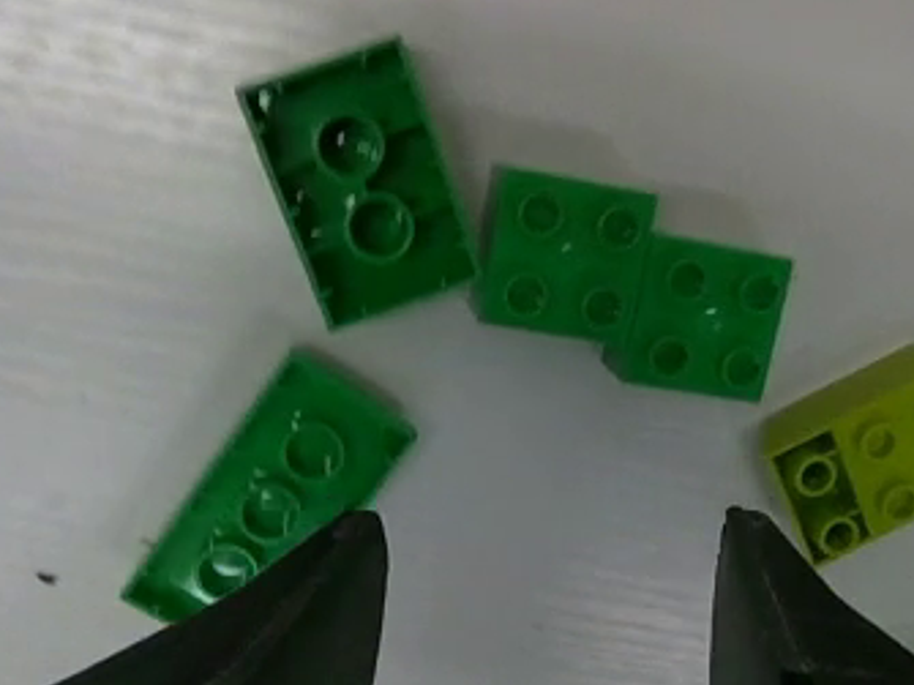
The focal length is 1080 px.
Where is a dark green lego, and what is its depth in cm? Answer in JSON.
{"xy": [342, 126], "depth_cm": 19.9}
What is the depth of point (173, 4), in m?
0.20
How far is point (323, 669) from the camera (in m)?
0.11
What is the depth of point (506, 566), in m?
0.25
